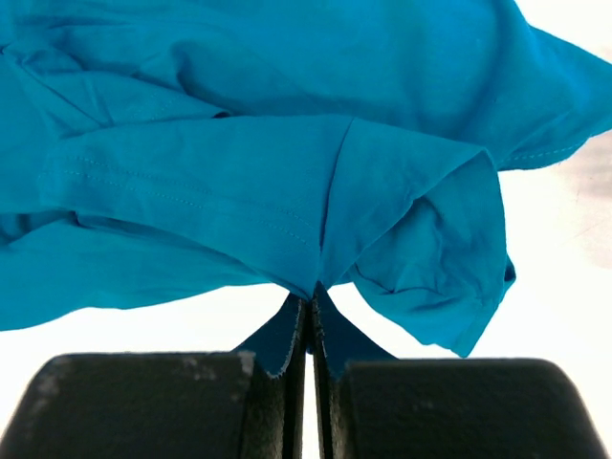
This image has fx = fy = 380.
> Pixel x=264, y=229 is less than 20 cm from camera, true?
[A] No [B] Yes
B
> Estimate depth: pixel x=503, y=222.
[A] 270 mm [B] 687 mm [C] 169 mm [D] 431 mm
C
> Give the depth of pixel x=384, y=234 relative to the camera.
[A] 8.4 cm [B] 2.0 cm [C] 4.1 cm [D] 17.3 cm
D
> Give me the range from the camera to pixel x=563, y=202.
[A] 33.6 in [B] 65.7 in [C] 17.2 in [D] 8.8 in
D
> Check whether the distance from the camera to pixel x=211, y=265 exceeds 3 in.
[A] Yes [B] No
A
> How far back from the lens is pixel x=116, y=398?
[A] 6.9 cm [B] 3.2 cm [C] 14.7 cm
B
